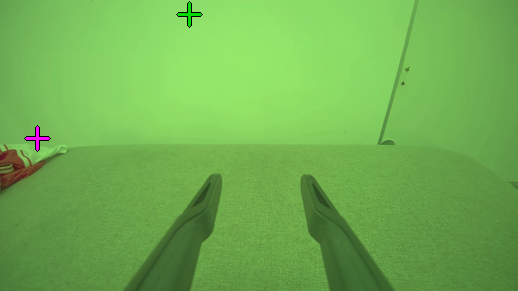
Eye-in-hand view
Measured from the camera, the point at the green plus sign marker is 0.49m away.
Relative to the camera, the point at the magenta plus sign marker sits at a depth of 0.71m.
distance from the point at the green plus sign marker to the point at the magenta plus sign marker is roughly 0.74m
